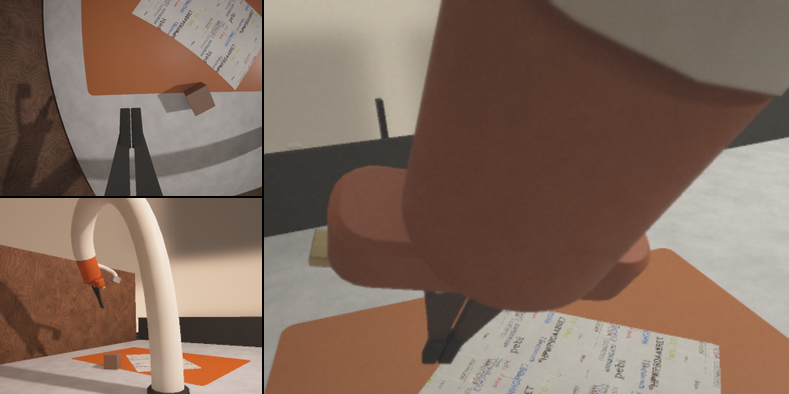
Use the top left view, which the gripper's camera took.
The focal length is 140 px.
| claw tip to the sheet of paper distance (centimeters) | 26.5 |
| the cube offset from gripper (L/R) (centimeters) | right by 13.3 |
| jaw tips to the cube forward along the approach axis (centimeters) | 9.4 |
